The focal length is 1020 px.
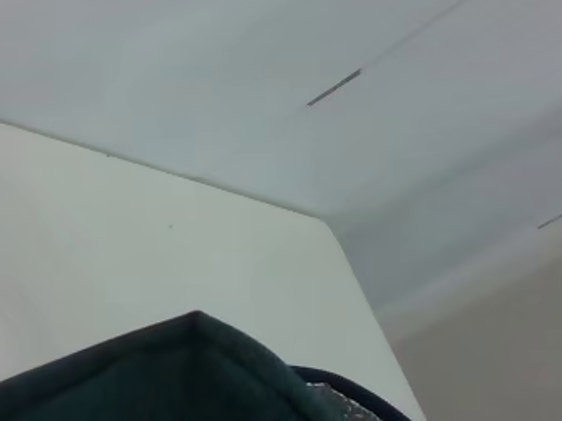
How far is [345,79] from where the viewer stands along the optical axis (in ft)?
2.275

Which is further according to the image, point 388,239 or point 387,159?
point 388,239

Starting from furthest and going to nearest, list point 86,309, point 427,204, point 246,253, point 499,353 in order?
1. point 499,353
2. point 427,204
3. point 246,253
4. point 86,309

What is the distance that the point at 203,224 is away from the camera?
0.723 m

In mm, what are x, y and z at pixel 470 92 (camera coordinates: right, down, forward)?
(145, -90, 803)

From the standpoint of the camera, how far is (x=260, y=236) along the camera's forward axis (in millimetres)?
803

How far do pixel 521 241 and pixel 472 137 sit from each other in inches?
16.34

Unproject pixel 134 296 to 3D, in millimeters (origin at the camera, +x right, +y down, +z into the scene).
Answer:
(-86, 51, 591)

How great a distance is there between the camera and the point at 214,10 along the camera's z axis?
54.7 cm

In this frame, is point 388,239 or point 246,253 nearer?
point 246,253

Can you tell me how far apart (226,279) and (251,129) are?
0.348 feet

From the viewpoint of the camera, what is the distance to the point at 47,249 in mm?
536

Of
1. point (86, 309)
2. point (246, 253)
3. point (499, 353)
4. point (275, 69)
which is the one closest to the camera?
point (86, 309)

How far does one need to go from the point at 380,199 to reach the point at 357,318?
0.398 feet

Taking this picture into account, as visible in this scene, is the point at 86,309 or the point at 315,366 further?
the point at 315,366

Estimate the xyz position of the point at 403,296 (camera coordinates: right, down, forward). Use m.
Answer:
(0.157, 0.111, 1.321)

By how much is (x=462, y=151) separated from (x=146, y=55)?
43.0 cm

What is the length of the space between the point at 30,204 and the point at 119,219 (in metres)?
0.085

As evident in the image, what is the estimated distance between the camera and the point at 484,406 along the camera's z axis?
1.450 m

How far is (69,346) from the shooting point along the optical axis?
20.05 inches

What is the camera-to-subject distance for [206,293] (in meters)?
0.673

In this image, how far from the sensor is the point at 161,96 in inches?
23.92

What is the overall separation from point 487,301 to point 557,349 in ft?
0.368
